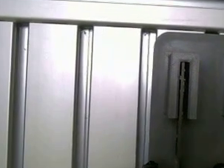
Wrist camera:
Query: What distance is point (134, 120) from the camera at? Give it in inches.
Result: 7.2 in
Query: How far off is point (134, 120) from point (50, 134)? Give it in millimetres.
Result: 52 mm
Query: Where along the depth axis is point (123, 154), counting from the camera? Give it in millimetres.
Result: 183 mm
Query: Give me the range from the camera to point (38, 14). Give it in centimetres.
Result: 18.8 cm
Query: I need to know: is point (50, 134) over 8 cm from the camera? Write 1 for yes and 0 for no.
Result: 1
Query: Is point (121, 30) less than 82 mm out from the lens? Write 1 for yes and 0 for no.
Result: 0
